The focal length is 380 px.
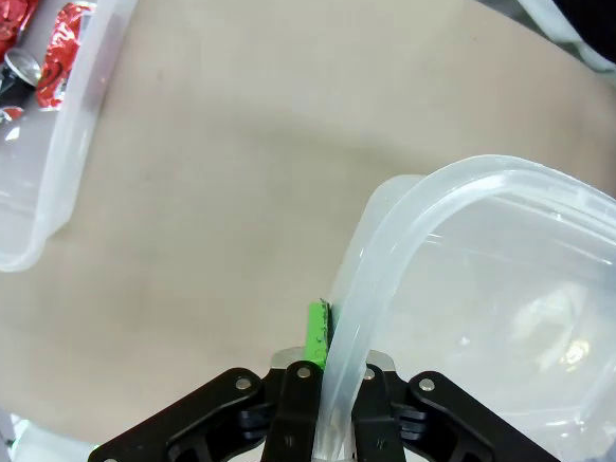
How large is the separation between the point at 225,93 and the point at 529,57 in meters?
0.317

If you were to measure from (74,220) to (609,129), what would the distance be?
0.614 metres

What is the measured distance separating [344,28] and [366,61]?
0.038 meters

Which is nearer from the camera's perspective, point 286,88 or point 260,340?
point 286,88

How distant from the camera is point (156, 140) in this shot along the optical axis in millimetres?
318

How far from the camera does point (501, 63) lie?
0.334 meters

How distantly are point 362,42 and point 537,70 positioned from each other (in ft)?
0.654

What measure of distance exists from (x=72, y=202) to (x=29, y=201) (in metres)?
0.055

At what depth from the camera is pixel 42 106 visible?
25.3cm

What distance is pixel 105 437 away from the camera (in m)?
0.374

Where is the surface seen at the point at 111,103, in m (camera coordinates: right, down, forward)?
(-0.179, -0.117, 0.306)

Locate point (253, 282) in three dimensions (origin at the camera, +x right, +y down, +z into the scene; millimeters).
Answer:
(-51, 48, 353)

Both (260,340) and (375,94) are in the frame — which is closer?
(375,94)

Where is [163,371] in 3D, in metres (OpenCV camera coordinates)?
(-0.151, 0.146, 0.363)

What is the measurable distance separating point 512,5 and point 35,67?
1.602ft

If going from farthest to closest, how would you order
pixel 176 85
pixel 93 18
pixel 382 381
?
pixel 176 85 → pixel 93 18 → pixel 382 381

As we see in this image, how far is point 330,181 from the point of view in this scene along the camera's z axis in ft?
1.122

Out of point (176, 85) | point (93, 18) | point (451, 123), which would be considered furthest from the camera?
point (451, 123)

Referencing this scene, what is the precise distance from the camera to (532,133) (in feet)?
1.158

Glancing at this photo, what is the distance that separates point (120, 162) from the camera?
12.51 inches

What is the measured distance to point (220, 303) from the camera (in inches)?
13.95

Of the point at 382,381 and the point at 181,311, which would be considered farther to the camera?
the point at 181,311

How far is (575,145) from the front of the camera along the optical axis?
0.361 m
